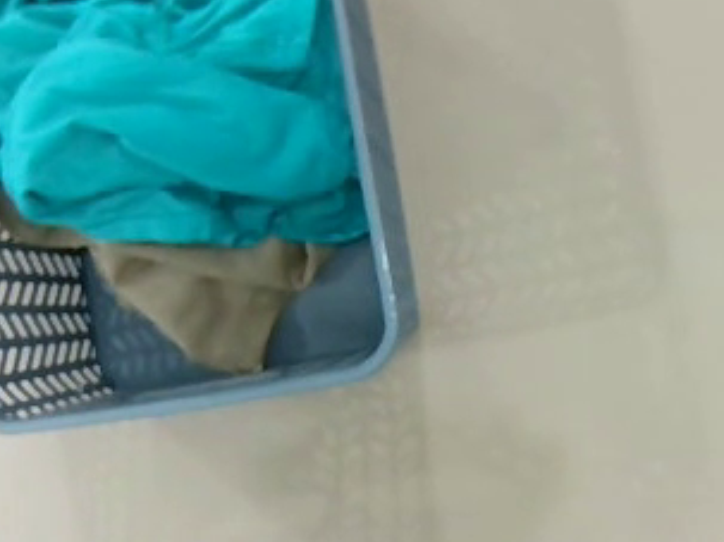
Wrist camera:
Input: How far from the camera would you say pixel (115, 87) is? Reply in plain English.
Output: I'd estimate 339 mm.
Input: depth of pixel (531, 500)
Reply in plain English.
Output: Maybe 472 mm.
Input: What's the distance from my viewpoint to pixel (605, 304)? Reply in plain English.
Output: That's 467 mm.
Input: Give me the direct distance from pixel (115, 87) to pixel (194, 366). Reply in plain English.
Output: I'd say 217 mm.
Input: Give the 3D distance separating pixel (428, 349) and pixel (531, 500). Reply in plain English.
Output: Somewhere around 103 mm.
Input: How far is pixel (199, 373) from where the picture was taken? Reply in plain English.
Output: The depth is 511 mm.
